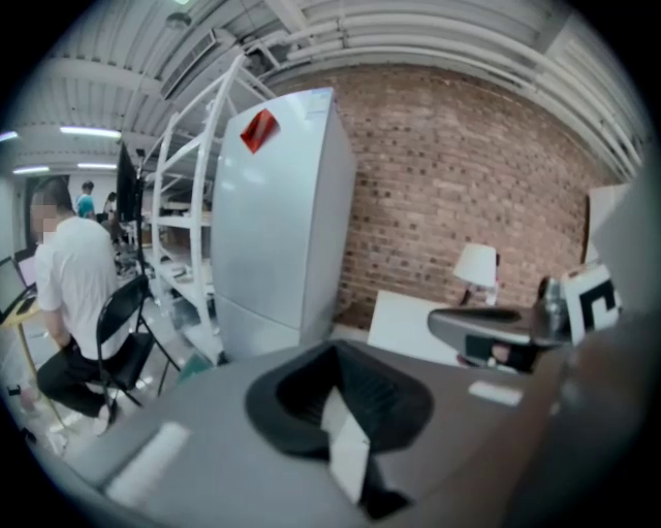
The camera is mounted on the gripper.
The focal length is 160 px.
Judging by depth only, is the point at (418, 130) nearer to the viewer than the point at (220, 175)? (yes/no)
No.
distance from the point at (220, 175) to the point at (289, 155) (centimeters)?
36.0
Compared to the point at (289, 155), how much farther from the lens is the point at (450, 253) (centimeters)?
39.3
Compute the depth of the point at (278, 275) in camera coordinates. Report lengths in centimeters.
49.5
I'd like the distance from the camera to the point at (434, 259). Report lengths in centimeters.
84.6
Estimate how far the point at (418, 130) lies from the point at (447, 192) in the physical scene. Report lengths in centimeters.
44.6
